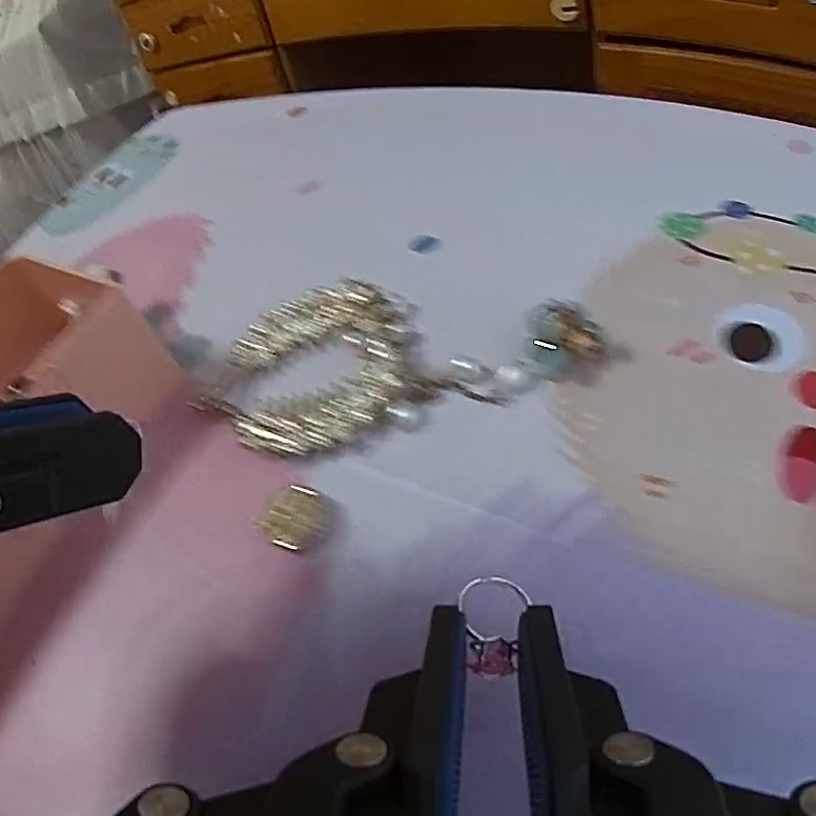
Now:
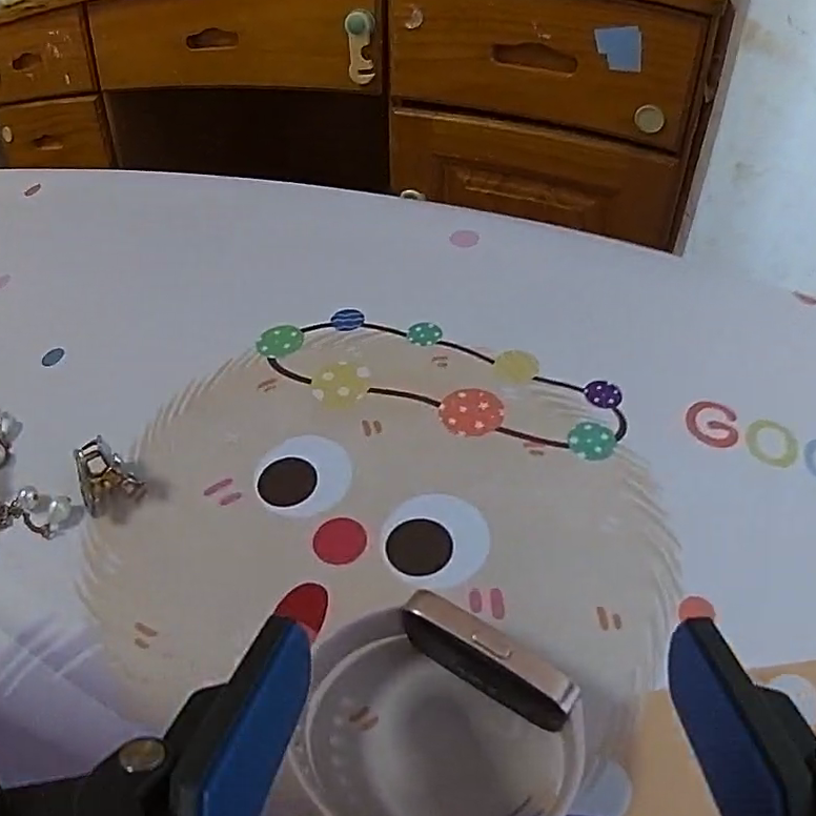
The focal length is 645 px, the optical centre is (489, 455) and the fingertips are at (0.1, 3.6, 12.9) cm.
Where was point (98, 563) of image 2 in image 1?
[574, 423]
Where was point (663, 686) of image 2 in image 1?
out of view
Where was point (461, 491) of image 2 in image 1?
out of view
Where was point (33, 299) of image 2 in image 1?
[351, 200]
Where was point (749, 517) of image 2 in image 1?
out of view
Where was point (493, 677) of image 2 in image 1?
out of view
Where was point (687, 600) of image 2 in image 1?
out of view
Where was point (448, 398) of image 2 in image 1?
out of view
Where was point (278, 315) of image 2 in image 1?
[660, 204]
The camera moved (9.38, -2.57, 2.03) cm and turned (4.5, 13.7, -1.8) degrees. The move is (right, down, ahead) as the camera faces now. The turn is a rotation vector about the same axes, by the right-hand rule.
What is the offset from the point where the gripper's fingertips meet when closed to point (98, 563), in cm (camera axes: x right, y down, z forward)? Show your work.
Match in image 1: (574, 423)
Lens distortion: too large to triangulate
Depth ≈ 16.0 cm
Right of the camera ≈ -11.3 cm
Down from the camera ≈ 3.1 cm
Offset = (right, down, depth) - fingertips = (-11.3, 3.1, 16.0) - (0.1, 3.6, 12.9) = (-11.4, -0.5, 3.1) cm
Between the fingers? no
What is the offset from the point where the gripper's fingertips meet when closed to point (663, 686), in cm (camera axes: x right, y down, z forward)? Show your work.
Match in image 1: out of view, so can't triangulate
Depth ≈ 14.9 cm
Right of the camera ≈ 4.3 cm
Down from the camera ≈ 5.7 cm
Offset = (right, down, depth) - fingertips = (4.3, 5.7, 14.9) - (0.1, 3.6, 12.9) = (4.2, 2.1, 2.0) cm
Between the fingers? no
